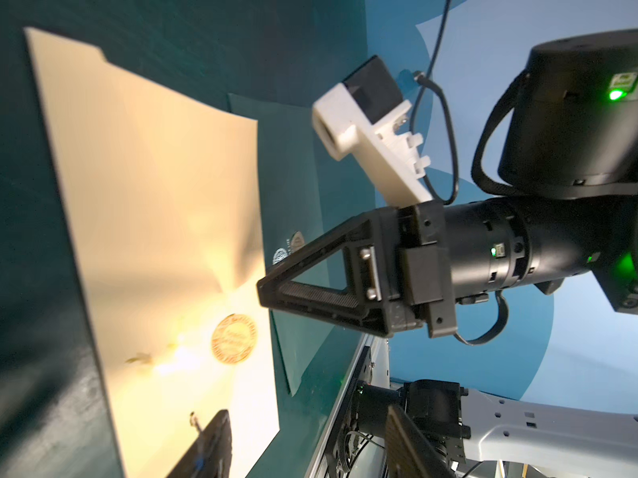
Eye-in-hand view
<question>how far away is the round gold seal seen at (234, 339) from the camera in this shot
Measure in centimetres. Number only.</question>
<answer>16.3</answer>
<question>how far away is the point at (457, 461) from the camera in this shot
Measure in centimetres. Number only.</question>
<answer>30.1</answer>
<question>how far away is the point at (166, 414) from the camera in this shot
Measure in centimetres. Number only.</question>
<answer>11.9</answer>
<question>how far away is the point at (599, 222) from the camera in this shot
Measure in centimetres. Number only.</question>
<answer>13.9</answer>
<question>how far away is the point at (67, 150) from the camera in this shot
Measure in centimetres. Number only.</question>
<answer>8.9</answer>
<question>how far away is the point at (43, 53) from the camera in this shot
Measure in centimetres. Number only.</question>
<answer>8.5</answer>
